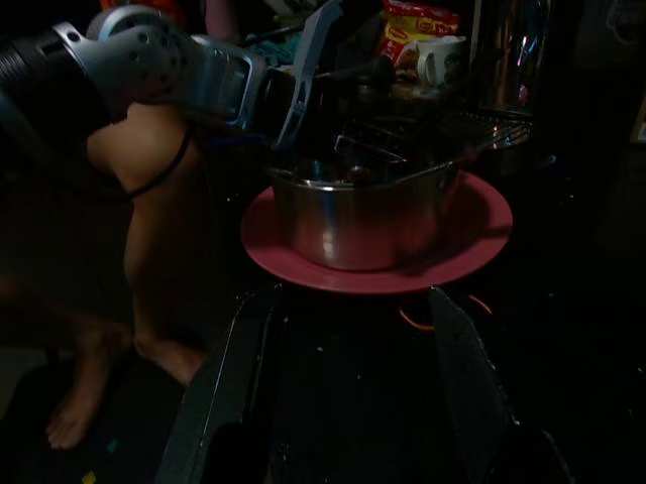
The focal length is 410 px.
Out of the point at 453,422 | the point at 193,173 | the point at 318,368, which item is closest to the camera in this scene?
the point at 453,422

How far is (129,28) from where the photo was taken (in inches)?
9.35

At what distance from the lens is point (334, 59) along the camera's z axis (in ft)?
2.363

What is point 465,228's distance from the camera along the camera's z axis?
309 mm

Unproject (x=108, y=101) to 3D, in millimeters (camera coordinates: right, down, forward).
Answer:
(-125, -79, 239)

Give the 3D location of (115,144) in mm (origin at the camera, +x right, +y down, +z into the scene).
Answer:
(-283, -126, 562)

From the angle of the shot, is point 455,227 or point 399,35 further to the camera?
point 399,35

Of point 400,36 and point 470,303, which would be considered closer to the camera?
point 470,303

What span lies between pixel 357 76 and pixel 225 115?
17.21 inches

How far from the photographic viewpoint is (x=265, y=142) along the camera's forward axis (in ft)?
0.971

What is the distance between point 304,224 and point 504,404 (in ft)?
0.744

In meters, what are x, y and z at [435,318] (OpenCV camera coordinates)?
(0.027, 0.019, 0.097)

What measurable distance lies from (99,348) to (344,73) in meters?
0.673

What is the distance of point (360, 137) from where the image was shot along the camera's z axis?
31.1cm

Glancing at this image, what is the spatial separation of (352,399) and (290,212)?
135mm

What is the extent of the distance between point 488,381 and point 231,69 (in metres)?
0.260

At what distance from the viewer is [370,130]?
31.3cm

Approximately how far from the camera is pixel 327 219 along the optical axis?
0.276 m

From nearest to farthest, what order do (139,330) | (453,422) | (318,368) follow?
(453,422), (318,368), (139,330)

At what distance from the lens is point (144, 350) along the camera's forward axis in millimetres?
792

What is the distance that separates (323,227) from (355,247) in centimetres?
2.6

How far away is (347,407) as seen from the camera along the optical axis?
208mm

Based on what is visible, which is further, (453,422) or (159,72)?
(159,72)
